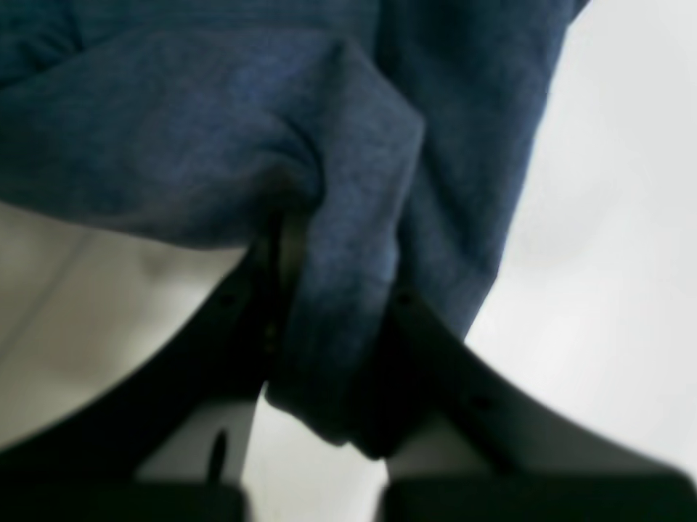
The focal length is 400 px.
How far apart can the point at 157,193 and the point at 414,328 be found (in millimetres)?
95

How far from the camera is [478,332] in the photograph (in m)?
0.188

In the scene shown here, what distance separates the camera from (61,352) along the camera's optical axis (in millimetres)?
161

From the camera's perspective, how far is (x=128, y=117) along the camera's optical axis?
125 mm

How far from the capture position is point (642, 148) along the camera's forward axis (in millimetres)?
188

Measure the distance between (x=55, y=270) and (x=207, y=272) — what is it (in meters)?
0.063

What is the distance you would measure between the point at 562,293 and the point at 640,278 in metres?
0.038

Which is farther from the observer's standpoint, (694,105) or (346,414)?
(694,105)

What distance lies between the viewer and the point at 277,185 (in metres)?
0.121

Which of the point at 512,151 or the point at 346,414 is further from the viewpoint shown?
the point at 512,151

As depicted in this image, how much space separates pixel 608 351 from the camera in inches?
7.80

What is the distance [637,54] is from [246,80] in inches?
6.75

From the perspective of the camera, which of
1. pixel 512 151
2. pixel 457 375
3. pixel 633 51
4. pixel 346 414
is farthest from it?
pixel 633 51

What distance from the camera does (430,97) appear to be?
0.439 feet

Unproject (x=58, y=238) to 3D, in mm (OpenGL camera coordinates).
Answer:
(-121, 10, -156)

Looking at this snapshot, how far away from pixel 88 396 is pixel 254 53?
6.17 inches

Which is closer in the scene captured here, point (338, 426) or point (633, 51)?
point (338, 426)

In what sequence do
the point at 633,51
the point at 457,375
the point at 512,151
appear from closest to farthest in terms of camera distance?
the point at 457,375 < the point at 512,151 < the point at 633,51

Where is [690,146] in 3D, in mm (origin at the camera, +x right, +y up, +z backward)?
(154, 52, -191)

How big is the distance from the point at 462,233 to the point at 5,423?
207 millimetres

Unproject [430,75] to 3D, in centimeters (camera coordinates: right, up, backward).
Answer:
(2.7, 6.1, -13.4)

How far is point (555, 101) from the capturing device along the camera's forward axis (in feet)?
0.590

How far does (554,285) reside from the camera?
0.625ft
